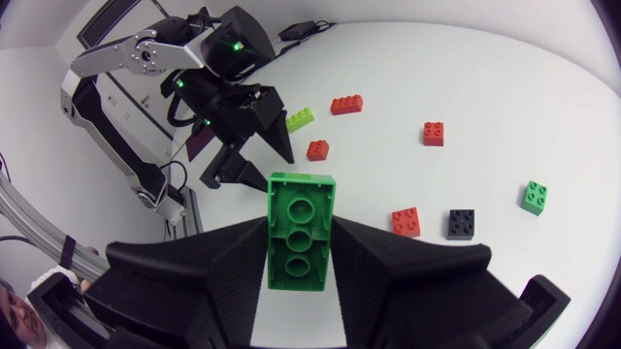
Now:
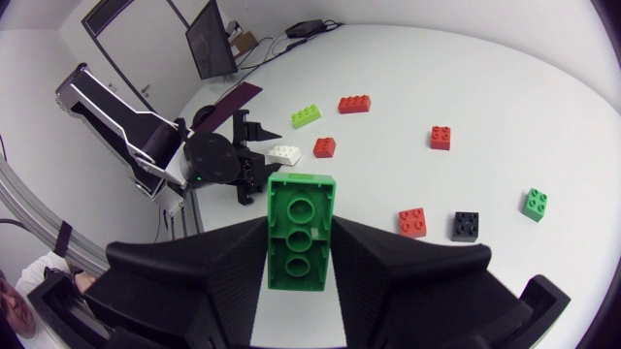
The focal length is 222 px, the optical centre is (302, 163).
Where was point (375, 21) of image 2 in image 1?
[367, 19]
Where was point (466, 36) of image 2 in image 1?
[457, 28]
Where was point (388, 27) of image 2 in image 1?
[379, 24]
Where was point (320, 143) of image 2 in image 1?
[313, 147]
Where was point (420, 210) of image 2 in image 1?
[413, 210]
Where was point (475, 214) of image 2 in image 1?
[471, 211]
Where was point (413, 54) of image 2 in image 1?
[405, 50]
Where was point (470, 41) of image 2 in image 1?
[461, 32]
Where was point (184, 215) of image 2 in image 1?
[185, 221]
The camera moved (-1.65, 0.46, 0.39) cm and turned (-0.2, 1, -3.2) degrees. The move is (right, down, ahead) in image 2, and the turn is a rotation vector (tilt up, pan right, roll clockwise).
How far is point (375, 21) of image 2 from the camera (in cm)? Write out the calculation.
Same point in image 1: (367, 19)
Lens distortion: too large to triangulate
Depth ≈ 73.6 cm
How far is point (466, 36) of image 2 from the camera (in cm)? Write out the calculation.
Same point in image 1: (457, 28)
Lens distortion: too large to triangulate
Depth ≈ 43.5 cm
